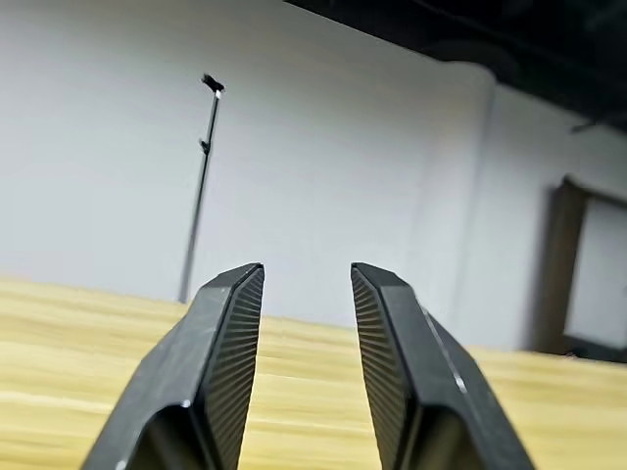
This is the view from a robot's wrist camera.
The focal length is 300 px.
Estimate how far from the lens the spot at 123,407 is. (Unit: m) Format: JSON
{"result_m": 0.053}
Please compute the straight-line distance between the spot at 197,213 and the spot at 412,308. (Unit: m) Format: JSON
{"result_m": 0.904}
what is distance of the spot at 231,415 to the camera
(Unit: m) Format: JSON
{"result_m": 0.066}
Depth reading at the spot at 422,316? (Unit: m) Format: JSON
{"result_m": 0.066}
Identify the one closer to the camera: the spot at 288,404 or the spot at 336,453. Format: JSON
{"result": "spot at 336,453"}
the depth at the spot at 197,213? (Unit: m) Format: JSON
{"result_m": 0.884}
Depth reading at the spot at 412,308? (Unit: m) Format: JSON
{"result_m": 0.067}
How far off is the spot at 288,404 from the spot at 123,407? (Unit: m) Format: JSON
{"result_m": 0.387}
